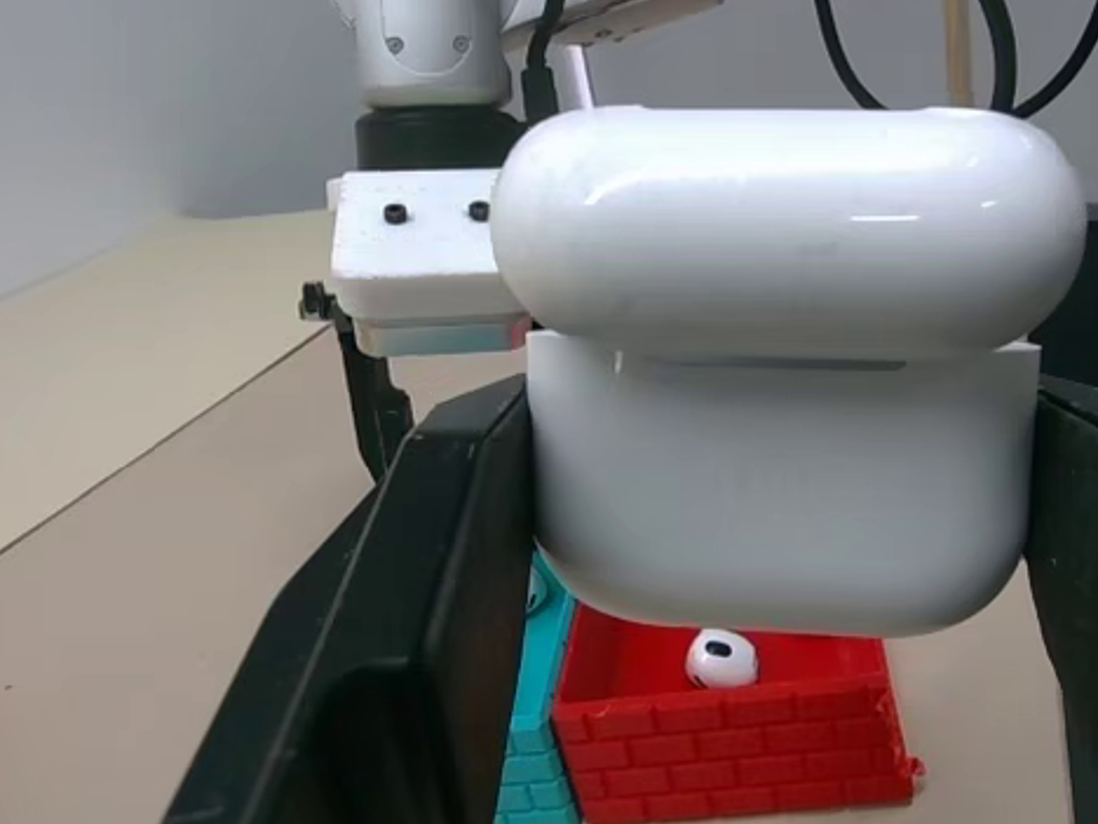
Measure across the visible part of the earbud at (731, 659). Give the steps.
Actual size ≈ 1.7 cm
Opposite edges: (688, 659), (756, 659)
Size in pixels = 756 − 688 = 68 px
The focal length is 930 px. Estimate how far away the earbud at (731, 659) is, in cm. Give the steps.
Depth = focal length × actual size ÷ size in pixels = 930 × 1.7 ÷ 68 = 23.2 cm
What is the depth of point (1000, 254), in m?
0.070
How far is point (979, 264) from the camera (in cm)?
7.0
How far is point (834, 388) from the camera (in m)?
0.086
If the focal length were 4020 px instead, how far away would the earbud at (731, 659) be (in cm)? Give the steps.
Depth = focal length × actual size ÷ size in pixels = 4020 × 1.7 ÷ 68 = 100.5 cm
